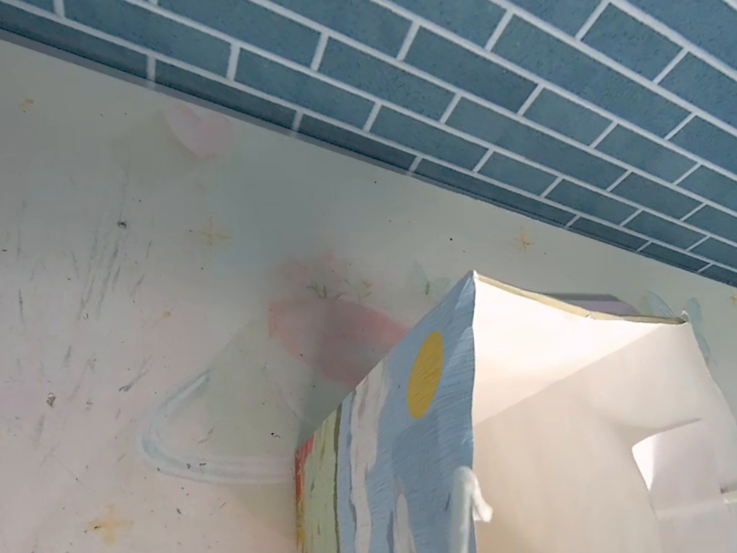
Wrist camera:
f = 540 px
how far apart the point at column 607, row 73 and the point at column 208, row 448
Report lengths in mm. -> approx. 445 millimeters
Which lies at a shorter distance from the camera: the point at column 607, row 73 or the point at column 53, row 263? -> the point at column 53, row 263
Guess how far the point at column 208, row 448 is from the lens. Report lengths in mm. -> approx. 385 millimeters
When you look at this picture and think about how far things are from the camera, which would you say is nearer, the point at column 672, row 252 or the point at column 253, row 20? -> the point at column 253, row 20
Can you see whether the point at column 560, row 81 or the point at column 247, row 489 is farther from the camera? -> the point at column 560, row 81
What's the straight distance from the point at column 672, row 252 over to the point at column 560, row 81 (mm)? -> approx. 348 millimeters
